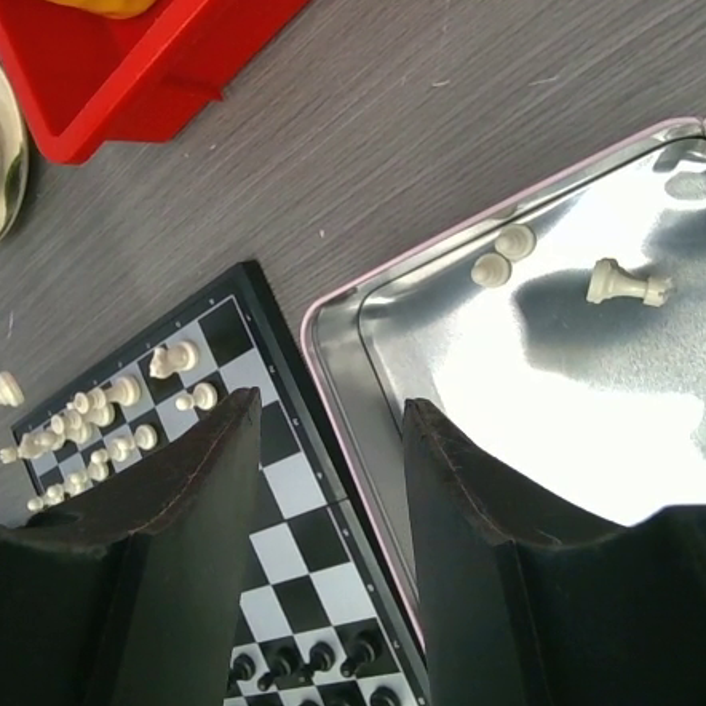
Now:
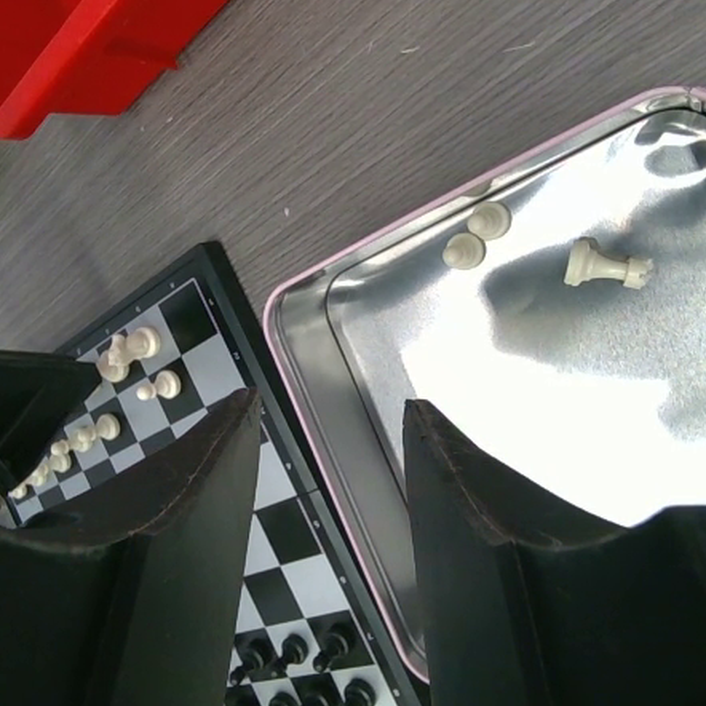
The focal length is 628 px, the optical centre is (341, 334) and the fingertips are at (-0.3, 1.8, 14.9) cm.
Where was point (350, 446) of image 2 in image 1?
[380, 456]
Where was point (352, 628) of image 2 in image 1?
[378, 636]
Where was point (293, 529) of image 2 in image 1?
[322, 537]
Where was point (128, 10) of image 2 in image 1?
[183, 48]
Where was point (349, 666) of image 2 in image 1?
[374, 674]
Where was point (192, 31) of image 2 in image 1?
[237, 66]
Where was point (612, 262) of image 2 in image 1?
[632, 281]
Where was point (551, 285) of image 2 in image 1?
[575, 302]
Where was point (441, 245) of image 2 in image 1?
[469, 264]
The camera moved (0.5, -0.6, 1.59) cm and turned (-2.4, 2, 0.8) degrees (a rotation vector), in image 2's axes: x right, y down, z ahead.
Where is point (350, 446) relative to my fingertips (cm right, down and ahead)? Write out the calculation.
Same point in image 1: (380, 456)
Lens distortion: small
Corrected for the turn = (380, 456) rotated by (2.4, -2, -0.8) degrees = (359, 428)
Disparity in y = 428 − 446 = -18 px
Pixels from centre = 428 − 334 = 94 px
Depth = (focal length × move down − pixels from centre × move ahead) / disparity = (628 × (-0.6) − 94 × 1.59) / (-18) = (-376.8 − 149.46) / (-18) = -526.26 / (-18) = 29.2 cm
Right of the camera = (x − centre x) × depth / focal length = (350 − 341) × 29.2 / 628 = 0.4 cm
Down from the camera = (y − centre y) × depth / focal length = (446 − 334) × 29.2 / 628 = 5.2 cm
From the fingertips = (right, down, depth) − fingertips = (0.4, 5.2, 29.2) − (-0.3, 1.8, 14.9) = (0.7, 3.4, 14.3) cm
Between the fingers? no
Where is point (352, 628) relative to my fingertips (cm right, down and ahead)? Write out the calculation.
Same point in image 1: (378, 636)
Lens distortion: small
Corrected for the turn = (378, 636) rotated by (2.4, -2, -0.8) degrees = (359, 603)
Disparity in y = 603 − 628 = -25 px
Pixels from centre = 603 − 334 = 269 px
Depth = (focal length × move down − pixels from centre × move ahead) / disparity = (628 × (-0.6) − 269 × 1.59) / (-25) = (-376.8 − 427.71) / (-25) = -804.51 / (-25) = 32.2 cm
Right of the camera = (x − centre x) × depth / focal length = (352 − 341) × 32.2 / 628 = 0.6 cm
Down from the camera = (y − centre y) × depth / focal length = (628 − 334) × 32.2 / 628 = 15.1 cm
From the fingertips = (right, down, depth) − fingertips = (0.6, 15.1, 32.2) − (-0.3, 1.8, 14.9) = (0.9, 13.3, 17.3) cm
Between the fingers? no
